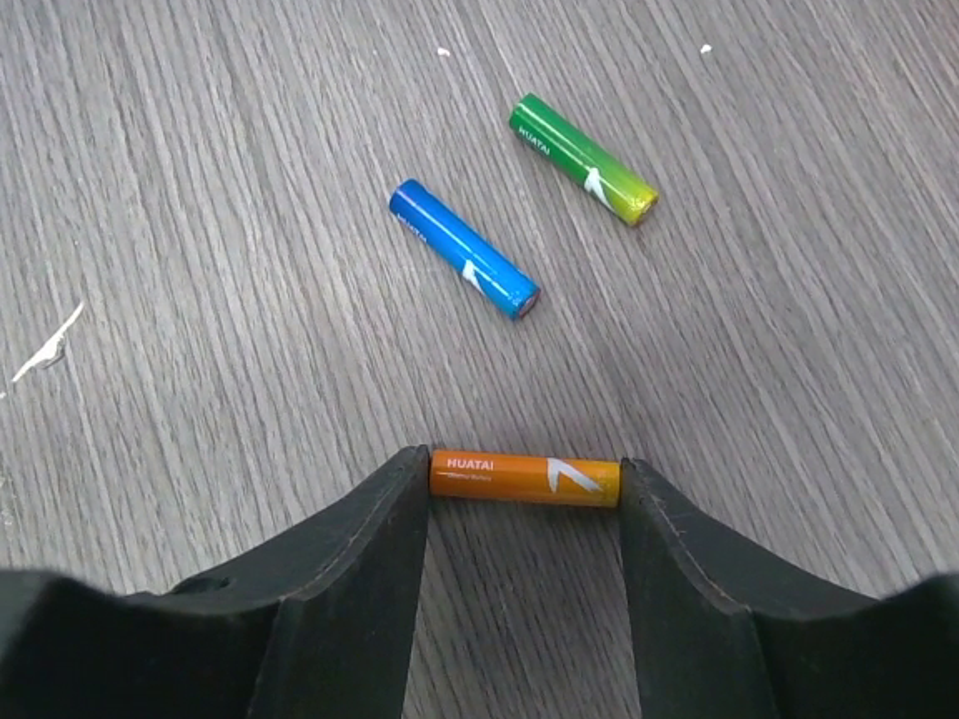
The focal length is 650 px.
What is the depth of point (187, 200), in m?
0.165
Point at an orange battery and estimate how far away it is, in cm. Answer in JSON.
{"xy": [475, 475], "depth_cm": 14.2}
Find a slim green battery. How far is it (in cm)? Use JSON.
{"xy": [538, 123], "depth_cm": 16.3}
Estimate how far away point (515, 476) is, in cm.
14.2
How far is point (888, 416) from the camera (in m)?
0.158
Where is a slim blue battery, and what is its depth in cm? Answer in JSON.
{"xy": [435, 223], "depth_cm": 15.5}
